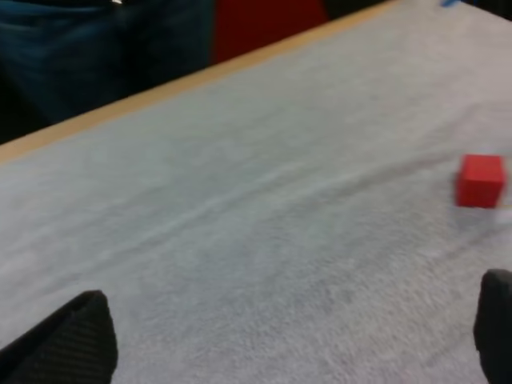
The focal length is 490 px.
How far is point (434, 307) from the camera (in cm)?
41.6
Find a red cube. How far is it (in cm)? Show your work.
Location: (482, 176)
Endpoints: (479, 206), (482, 155)
Span in the image = √((482 - 479)² + (206 - 155)²) = 51 px
Physical span ≈ 5.1 cm
Distance from the camera = focal length × physical span / span in the image = 490 × 5.1 / 51 = 49.0 cm
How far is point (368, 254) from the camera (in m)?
0.465
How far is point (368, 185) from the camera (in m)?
0.531
